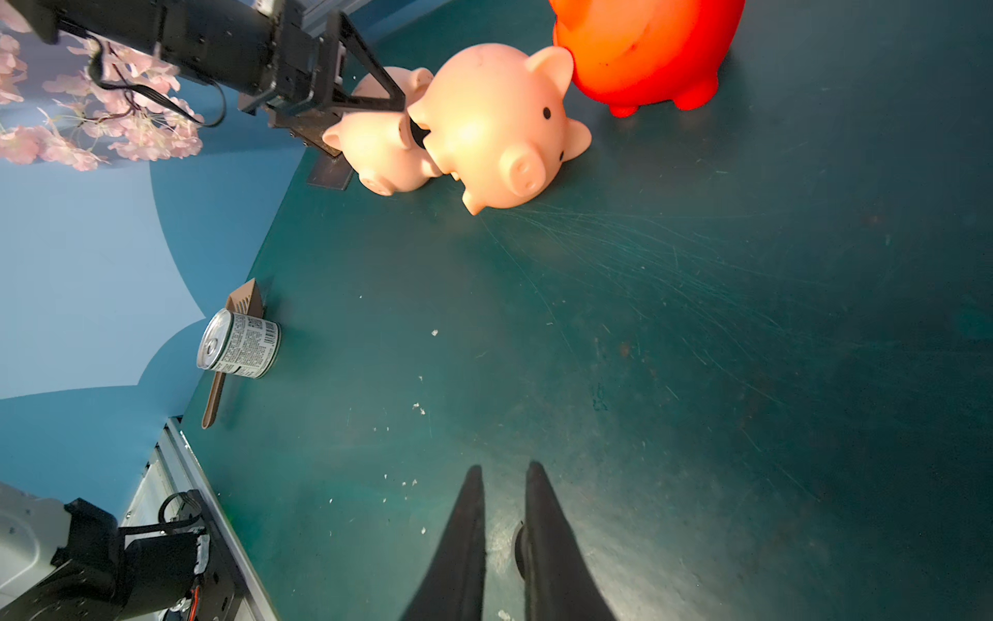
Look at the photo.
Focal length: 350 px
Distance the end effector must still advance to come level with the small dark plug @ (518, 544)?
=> ~6.5 centimeters.
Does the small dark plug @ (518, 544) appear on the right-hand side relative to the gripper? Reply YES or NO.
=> YES.
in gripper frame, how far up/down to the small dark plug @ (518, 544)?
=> Down: 13.9 centimeters.
